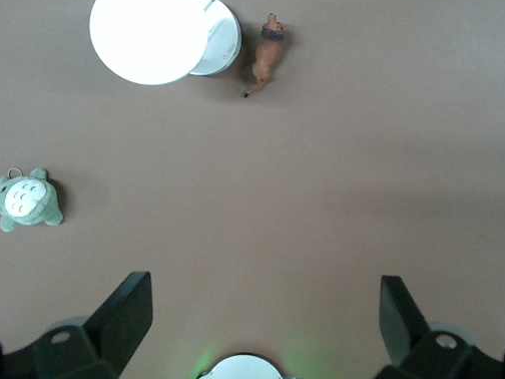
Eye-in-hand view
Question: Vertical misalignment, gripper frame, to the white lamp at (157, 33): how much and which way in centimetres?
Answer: up by 16.1 cm

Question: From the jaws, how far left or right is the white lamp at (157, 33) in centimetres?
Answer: left by 12.6 cm

